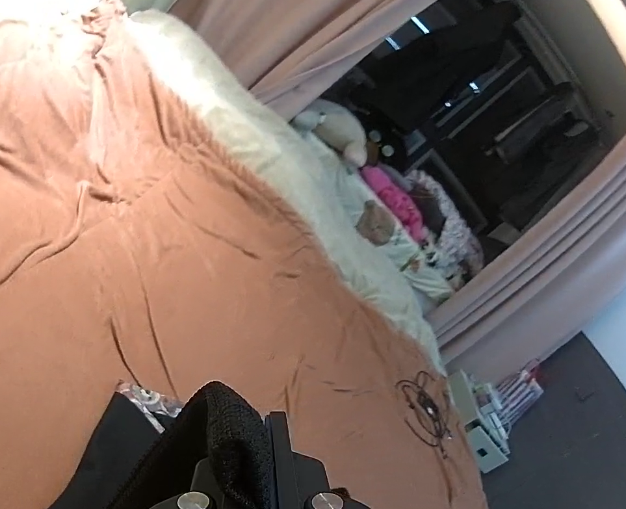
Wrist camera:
Input: For this image, is the camera closer to the small black garment at (116, 453) or not, when compared with the spot at (298, 173)? Write 1 for yes and 0 for no.
Output: 1
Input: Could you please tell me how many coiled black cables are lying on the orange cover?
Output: There is one coiled black cable on the orange cover.
Input: Estimate the camera's range to the spot at (253, 141). Measure in feet.
Output: About 3.2 feet.
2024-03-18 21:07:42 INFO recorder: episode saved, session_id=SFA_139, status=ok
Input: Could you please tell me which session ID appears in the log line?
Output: SFA_139
Input: please estimate depth for the spot at (491, 366)
Measure in feet.
Output: That's 6.1 feet.
Input: Tell me how far into the scene the rust-orange bedspread at (45, 232) sits, measured from the camera. Measure in feet.
Output: 1.3 feet.
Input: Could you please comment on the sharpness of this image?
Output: Slightly soft, with little fine detail
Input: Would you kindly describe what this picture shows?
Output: A tilted view of a bedroom shows a bed with an orange cover, a coiled dark cable lying on it, soft items piled by a dark window, and pale pink curtains, with part of a black gripper at the bottom edge.
